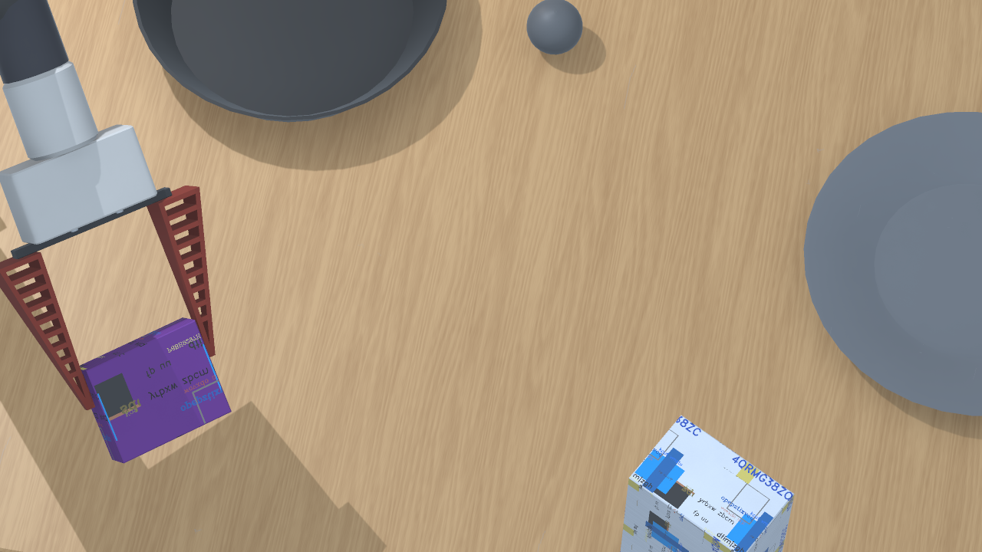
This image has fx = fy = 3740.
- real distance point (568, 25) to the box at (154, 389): 0.5 m
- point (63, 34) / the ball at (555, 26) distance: 0.4 m
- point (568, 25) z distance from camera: 2.8 m
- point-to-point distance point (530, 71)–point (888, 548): 0.5 m
